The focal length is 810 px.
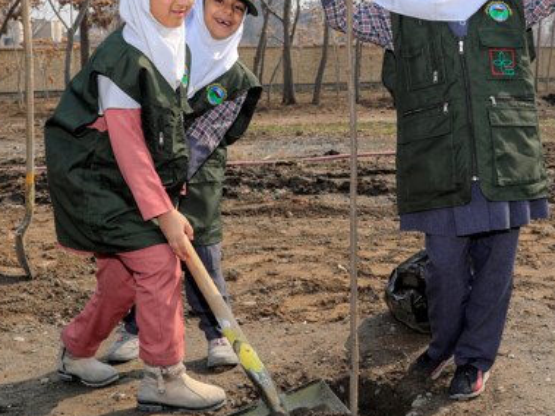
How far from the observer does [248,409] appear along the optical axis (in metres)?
2.89

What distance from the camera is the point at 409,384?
348 cm

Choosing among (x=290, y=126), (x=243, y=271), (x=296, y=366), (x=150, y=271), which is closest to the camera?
(x=150, y=271)

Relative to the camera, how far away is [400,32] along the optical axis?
10.7 ft

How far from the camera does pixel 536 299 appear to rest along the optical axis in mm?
4596

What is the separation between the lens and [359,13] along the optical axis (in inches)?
132

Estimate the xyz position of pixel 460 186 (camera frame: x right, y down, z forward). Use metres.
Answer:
(0.71, -0.08, 3.11)

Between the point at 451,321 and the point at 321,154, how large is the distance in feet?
27.5

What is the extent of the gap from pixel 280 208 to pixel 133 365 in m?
3.85

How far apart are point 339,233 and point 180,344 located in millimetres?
3466

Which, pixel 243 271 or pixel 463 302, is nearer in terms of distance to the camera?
pixel 463 302

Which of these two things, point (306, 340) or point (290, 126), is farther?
point (290, 126)

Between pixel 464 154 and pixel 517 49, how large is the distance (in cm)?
50

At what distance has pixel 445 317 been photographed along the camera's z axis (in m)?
3.37

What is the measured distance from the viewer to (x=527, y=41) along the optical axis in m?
3.25

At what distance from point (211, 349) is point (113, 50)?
62.2 inches

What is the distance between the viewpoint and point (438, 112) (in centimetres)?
316

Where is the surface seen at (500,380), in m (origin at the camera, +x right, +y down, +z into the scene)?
(0.95, 0.74, 3.47)

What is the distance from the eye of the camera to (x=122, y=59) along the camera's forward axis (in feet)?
9.54

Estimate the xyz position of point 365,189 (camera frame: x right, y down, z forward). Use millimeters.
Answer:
(923, -193, 8464)

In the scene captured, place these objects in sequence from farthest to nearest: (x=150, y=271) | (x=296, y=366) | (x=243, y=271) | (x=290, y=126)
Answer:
1. (x=290, y=126)
2. (x=243, y=271)
3. (x=296, y=366)
4. (x=150, y=271)

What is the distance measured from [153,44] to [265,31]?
79.9ft

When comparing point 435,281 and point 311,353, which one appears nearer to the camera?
point 435,281
